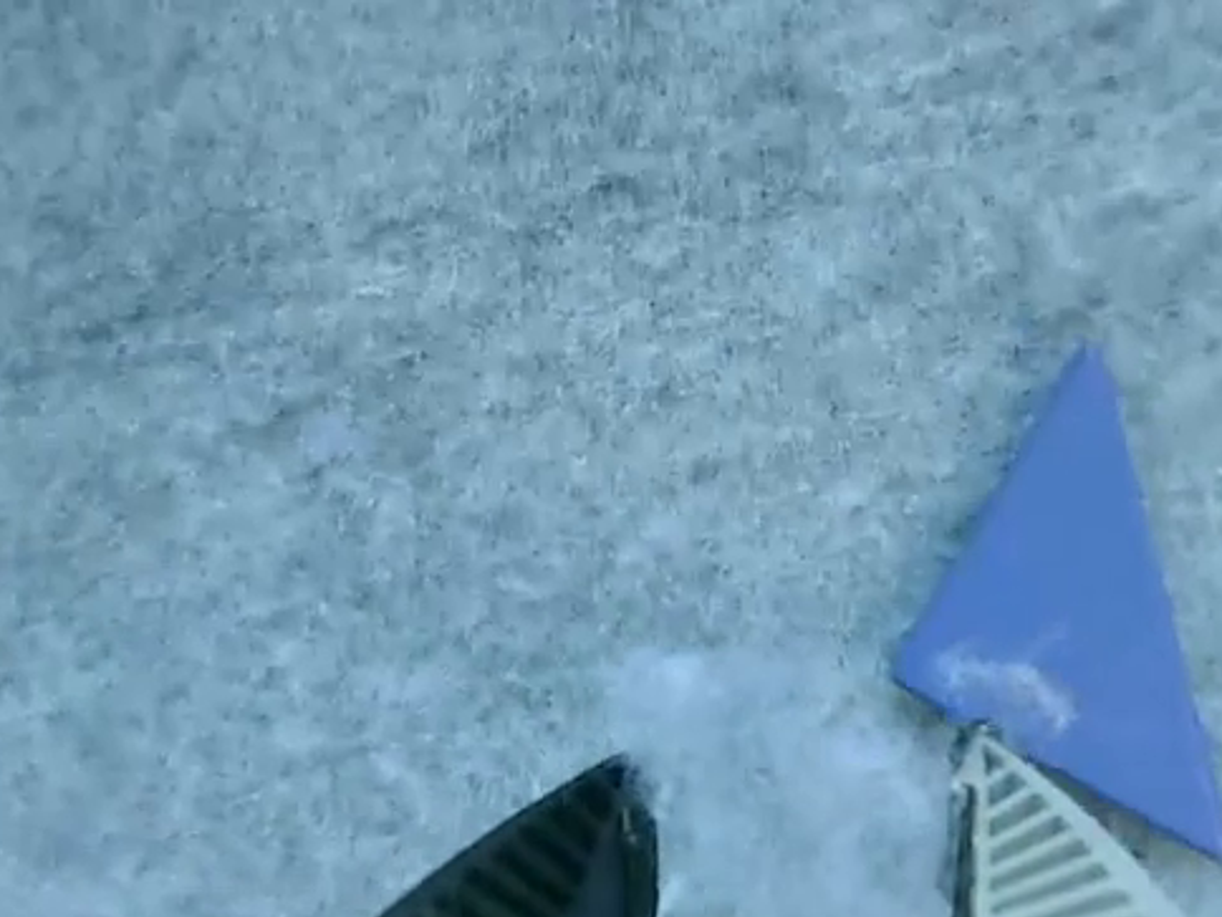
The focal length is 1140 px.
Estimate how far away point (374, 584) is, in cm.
16.3
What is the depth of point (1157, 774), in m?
0.141
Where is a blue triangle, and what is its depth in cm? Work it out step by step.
Location: (1064, 610)
Edge pixels: (891, 673), (1170, 600)
Size in pixels = sqrt((1170 - 891)^2 + (673 - 600)^2) = 288 px
Real size: about 3.5 cm
Depth = focal length * real size / size in pixels = 1140 * 3.5 / 288 = 13.9 cm
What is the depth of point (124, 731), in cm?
17.4
